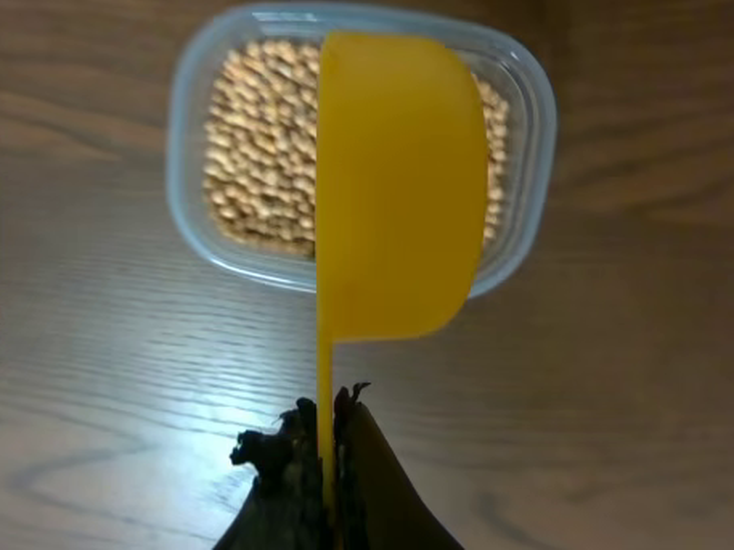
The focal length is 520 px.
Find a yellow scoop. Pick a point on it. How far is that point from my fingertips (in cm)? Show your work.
Where the fingertips would meet: at (310, 449), depth: about 9.5 cm
Yellow scoop: at (400, 126), depth: about 8.5 cm
Ahead = object depth - fingertip depth = 8.5 - 9.5 = -1.0 cm
Right of the fingertips: about 1.5 cm
Down from the fingertips: about -5.6 cm
Total distance = sqrt(ahead^2 + right^2 + down^2) = sqrt((-1.0)^2 + 1.5^2 + (-5.6)^2) = 5.9 cm
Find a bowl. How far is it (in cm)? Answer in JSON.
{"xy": [500, 60], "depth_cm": 21.5}
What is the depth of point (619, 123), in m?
0.275
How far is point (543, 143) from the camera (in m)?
0.214
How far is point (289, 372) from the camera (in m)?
0.320
